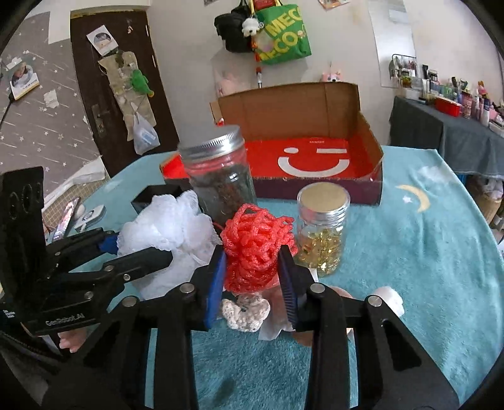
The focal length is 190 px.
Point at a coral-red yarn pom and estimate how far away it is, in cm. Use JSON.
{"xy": [252, 238], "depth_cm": 10.7}
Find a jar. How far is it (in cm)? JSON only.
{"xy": [323, 202], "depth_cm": 13.1}
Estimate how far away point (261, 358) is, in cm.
11.2
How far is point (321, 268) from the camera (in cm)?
15.8
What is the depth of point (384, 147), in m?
0.35
